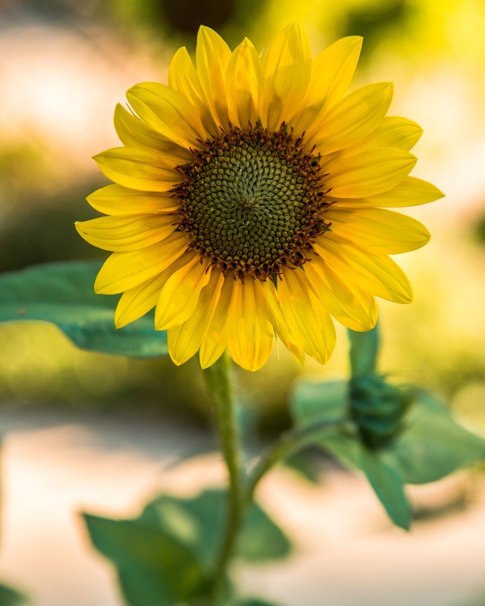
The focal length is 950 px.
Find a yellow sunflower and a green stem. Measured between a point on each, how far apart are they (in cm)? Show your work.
Yellow sunflower: pixel (258, 199), depth ~ 28.5 cm
Green stem: pixel (230, 456), depth ~ 30.1 cm
Difference across the image ~ 8.1 cm
Depth difference = 30.1 - 28.5 = 1.6 cm
Straight-line distance = sqrt(difference across the image**2 + depth difference**2) = sqrt(8.1**2 + 1.6**2) = 8.3 cm
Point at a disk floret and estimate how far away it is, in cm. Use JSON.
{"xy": [252, 200], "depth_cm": 28.3}
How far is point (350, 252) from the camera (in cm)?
27.3
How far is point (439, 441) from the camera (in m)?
0.338
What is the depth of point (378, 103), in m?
0.255
